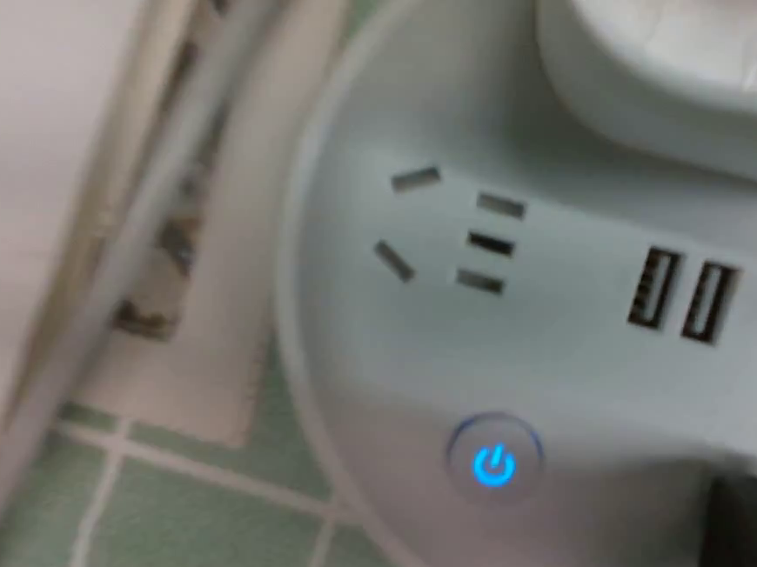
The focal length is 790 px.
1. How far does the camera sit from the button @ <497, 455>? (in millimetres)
130 millimetres.
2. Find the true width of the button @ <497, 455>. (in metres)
Around 0.016 metres, I'd say.
